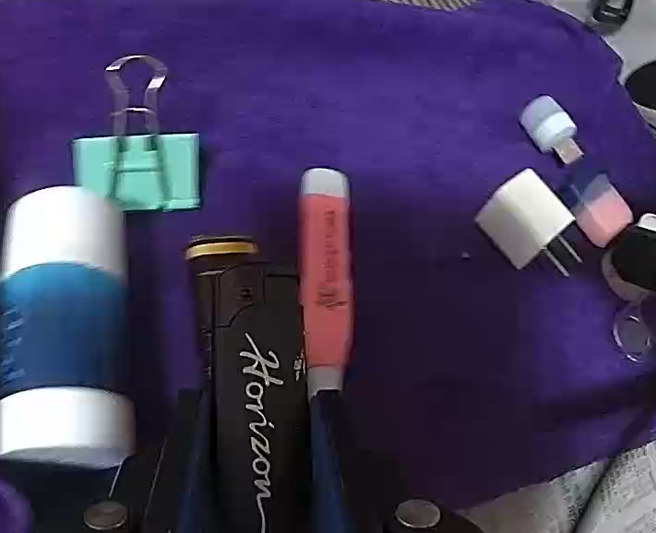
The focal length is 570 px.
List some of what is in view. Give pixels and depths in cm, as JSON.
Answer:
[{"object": "blue-and-white bottle", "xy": [62, 324], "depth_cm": 13.0}, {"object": "black Horizon tube", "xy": [258, 434], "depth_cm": 11.3}, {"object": "green binder clip", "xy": [136, 171], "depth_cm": 18.5}, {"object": "pink pen", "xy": [328, 268], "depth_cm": 18.7}]

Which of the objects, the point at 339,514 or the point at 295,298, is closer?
the point at 339,514

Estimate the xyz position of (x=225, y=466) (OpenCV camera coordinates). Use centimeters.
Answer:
(-2.0, 4.1, 10.9)

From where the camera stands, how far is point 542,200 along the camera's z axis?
0.216m

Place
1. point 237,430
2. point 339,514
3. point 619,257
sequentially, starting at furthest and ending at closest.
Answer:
point 619,257 > point 237,430 > point 339,514

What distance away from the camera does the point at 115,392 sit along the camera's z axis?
0.131m

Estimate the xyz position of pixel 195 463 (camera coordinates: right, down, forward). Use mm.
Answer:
(-23, 34, 93)

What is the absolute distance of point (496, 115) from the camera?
0.278 metres

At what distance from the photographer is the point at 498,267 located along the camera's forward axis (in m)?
0.225

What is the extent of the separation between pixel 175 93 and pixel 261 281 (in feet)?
0.420

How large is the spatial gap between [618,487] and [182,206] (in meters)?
0.202

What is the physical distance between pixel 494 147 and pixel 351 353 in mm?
139

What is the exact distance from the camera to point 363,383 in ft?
0.598

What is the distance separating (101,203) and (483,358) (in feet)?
0.463

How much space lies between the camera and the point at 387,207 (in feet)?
0.737

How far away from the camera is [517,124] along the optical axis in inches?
10.99

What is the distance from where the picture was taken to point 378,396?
18.2 centimetres

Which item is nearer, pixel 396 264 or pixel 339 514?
pixel 339 514
